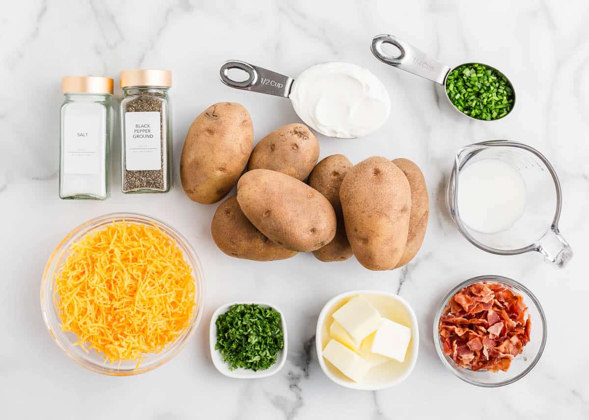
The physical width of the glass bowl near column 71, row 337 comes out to 15 cm.
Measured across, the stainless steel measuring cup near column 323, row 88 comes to 6 cm.
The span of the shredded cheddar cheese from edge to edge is 12 cm.
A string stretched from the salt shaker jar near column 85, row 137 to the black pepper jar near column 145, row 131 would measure 5 cm.
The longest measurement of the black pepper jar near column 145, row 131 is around 11 cm.
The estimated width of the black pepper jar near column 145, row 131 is 4 cm.
